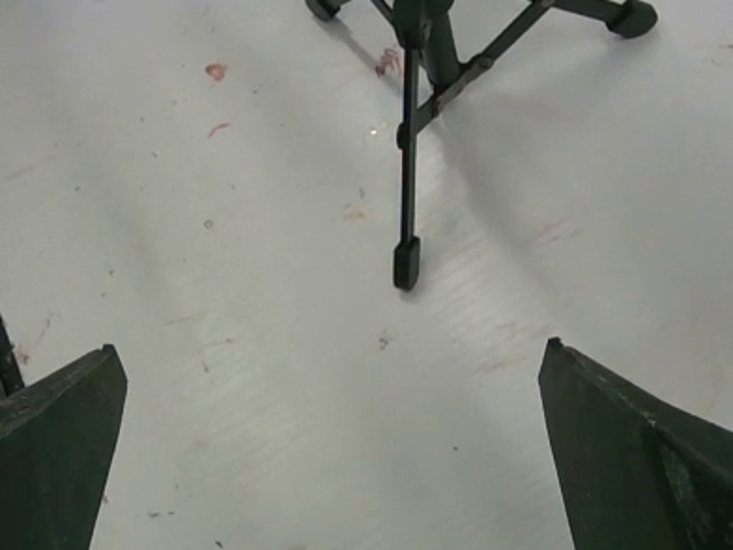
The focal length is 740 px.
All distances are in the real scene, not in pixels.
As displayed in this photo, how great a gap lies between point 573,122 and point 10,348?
0.293 meters

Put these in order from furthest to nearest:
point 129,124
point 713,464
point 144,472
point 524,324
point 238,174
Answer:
point 129,124
point 238,174
point 144,472
point 524,324
point 713,464

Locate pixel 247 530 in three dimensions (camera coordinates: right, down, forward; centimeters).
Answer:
(-5.0, 10.7, 30.7)

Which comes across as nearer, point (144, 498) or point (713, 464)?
point (713, 464)

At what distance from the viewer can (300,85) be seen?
14.51 inches

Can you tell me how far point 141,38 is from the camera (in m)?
0.405

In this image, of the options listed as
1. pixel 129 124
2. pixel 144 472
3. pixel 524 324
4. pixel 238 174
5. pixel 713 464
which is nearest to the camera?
pixel 713 464

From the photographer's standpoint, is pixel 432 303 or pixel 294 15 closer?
pixel 432 303

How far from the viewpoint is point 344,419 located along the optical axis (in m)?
0.311

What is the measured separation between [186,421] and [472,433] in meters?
0.127

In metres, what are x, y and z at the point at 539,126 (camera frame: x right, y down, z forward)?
(0.078, -0.067, 0.330)

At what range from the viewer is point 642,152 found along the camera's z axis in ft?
1.033

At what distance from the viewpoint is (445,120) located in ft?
1.123

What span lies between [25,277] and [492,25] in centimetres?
26.7

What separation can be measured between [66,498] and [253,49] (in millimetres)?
305

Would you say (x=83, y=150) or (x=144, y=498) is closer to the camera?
(x=144, y=498)

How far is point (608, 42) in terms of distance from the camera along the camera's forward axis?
1.097ft

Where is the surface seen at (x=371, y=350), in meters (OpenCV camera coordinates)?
(0.002, 0.033, 0.317)

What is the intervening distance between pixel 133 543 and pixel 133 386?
2.73 inches

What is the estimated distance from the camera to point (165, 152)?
0.376m

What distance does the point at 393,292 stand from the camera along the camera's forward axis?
323mm

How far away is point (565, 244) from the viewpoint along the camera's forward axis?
1.020ft

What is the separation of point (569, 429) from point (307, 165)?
0.801ft
